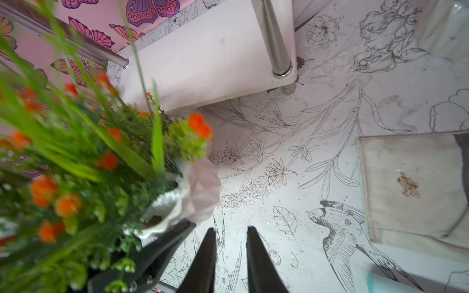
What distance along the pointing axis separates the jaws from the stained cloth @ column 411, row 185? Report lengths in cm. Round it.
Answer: About 10 centimetres
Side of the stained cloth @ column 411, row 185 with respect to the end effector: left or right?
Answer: Right
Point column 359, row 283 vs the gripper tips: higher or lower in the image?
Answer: Lower
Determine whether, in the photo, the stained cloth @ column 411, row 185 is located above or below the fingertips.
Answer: Above
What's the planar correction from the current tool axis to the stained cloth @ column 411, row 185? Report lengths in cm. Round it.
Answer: 22 centimetres right, 5 centimetres down
